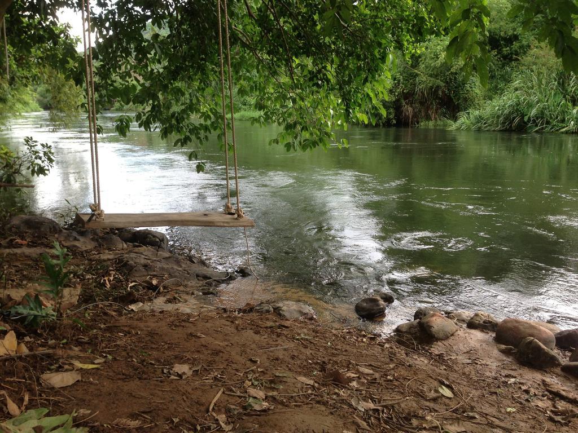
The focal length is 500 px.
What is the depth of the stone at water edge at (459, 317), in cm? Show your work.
Opposite edges: (444, 312), (473, 315)
Actual span ≈ 21.2 cm
Span in pixels = sqrt((473 - 444)^2 + (315 - 312)^2) = 29 px
Depth = focal length * actual span / span in pixels = 500 * 21.2 / 29 = 365.5 cm
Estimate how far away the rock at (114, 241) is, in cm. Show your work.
Opposite edges: (98, 241), (126, 244)
Actual span ≈ 26.4 cm
Span in pixels = sqrt((126 - 98)^2 + (244 - 241)^2) = 28 px
Depth = focal length * actual span / span in pixels = 500 * 26.4 / 28 = 471.4 cm
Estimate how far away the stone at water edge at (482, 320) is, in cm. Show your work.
Opposite edges: (468, 319), (497, 323)
Actual span ≈ 20.5 cm
Span in pixels = sqrt((497 - 468)^2 + (323 - 319)^2) = 29 px
Depth = focal length * actual span / span in pixels = 500 * 20.5 / 29 = 353.4 cm
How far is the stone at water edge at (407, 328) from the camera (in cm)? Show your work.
Opposite edges: (394, 330), (419, 330)
Actual span ≈ 17.6 cm
Span in pixels = 419 - 394 = 25 px
Depth = focal length * actual span / span in pixels = 500 * 17.6 / 25 = 352.0 cm
